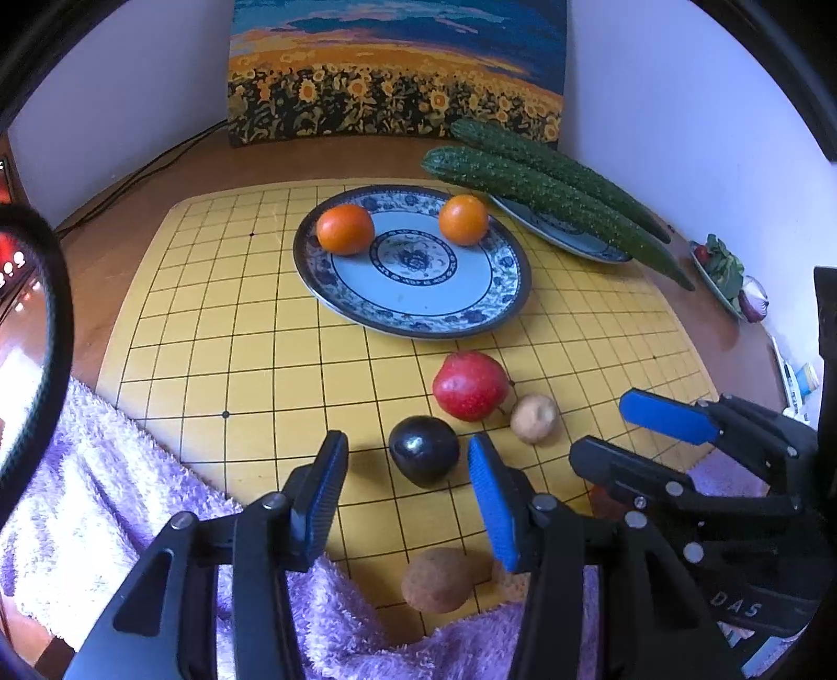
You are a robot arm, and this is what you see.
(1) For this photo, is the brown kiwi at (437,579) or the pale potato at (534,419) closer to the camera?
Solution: brown kiwi
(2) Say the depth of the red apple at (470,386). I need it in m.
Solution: 0.12
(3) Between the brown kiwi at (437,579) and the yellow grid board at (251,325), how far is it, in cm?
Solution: 15
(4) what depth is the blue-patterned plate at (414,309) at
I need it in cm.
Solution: 17
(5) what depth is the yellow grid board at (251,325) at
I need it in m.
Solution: 0.16
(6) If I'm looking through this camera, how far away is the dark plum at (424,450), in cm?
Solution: 11
